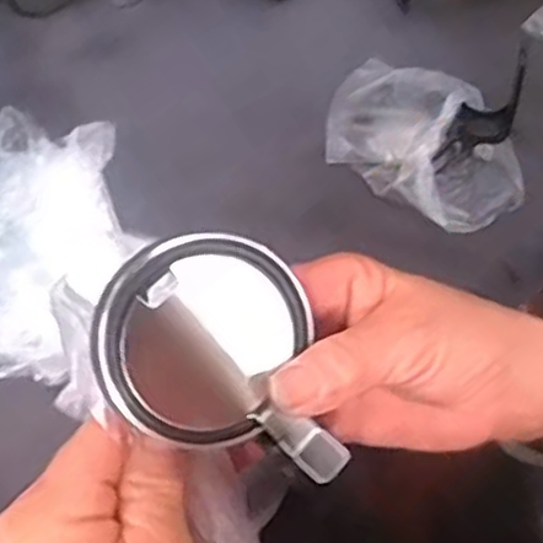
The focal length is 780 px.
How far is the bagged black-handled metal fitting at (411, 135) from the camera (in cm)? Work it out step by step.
Opposite edges: (331, 99), (524, 195)
Real span ≈ 13.5 cm
Span in pixels = √((524 − 331)² + (195 − 99)²) = 216 px
Distance = focal length × real span ÷ span in pixels = 780 × 13.5 ÷ 216 = 48.8 cm
